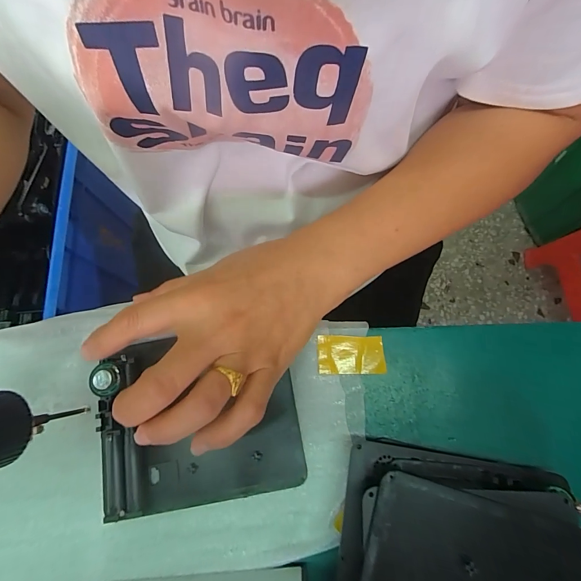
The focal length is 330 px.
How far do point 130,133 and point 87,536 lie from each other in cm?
25.2

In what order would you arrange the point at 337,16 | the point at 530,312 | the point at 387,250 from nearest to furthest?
1. the point at 337,16
2. the point at 387,250
3. the point at 530,312

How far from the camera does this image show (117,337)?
184 mm

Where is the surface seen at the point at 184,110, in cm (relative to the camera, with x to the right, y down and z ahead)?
(-5.1, -8.6, 15.8)

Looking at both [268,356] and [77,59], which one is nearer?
[77,59]

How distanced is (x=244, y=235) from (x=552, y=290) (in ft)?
3.407

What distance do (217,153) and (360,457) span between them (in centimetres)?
22.6

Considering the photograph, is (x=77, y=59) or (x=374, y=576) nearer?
(x=77, y=59)

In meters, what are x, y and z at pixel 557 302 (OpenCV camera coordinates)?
(0.762, 0.035, 0.943)

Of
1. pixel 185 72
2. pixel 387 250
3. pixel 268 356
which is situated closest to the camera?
pixel 185 72

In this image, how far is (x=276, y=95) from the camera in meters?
0.148

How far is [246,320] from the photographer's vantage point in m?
0.185

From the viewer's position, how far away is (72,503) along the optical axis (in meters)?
0.219

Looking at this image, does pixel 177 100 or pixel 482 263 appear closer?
pixel 177 100

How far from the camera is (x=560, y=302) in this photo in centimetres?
93.7

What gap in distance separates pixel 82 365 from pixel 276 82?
23.3 cm

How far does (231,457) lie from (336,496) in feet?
0.240

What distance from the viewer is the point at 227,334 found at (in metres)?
0.179

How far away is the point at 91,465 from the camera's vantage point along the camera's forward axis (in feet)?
0.736

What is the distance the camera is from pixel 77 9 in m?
0.127

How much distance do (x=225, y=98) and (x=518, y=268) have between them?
1.111m

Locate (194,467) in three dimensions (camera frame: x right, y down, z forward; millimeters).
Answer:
(-64, 117, 219)

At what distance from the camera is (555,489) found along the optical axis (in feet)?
0.586
